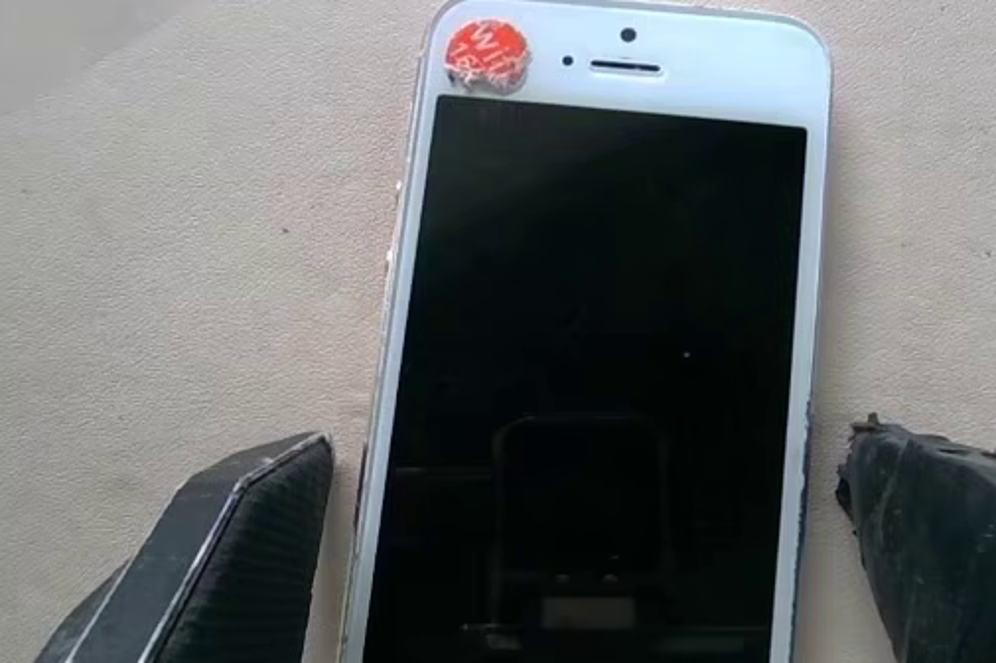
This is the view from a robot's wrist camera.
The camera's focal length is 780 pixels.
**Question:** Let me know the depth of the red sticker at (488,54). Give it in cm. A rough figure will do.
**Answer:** 10 centimetres

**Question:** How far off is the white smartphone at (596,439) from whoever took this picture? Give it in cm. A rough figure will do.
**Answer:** 10 centimetres

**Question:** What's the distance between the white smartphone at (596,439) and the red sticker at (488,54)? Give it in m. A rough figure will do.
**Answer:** 0.05 metres

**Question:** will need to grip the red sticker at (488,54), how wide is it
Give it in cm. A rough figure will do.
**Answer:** 1 centimetre

